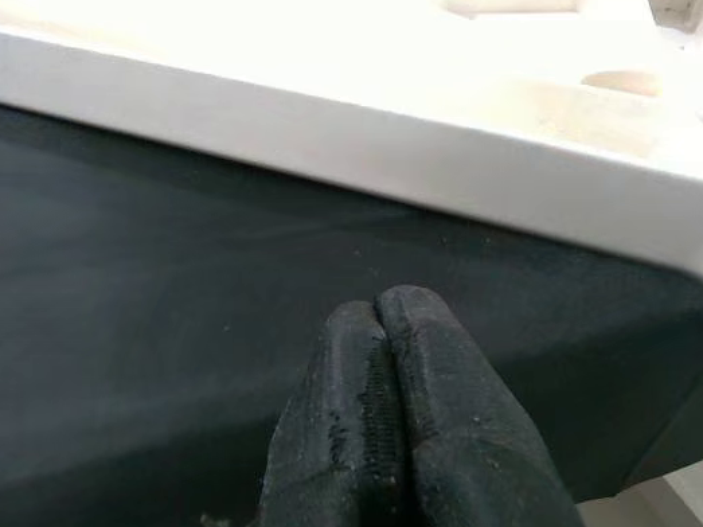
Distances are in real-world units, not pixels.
Calculate the distance from the point at [512, 421] to the point at [137, 92].
roughly 19.7 centimetres

How far is the point at [137, 92] beyond the point at [122, 417] as seen from the camera?
Close to 6.5 centimetres.

Determine whether the point at [78, 157] or the point at [456, 403] is closer to the camera.
The point at [456, 403], it seems.

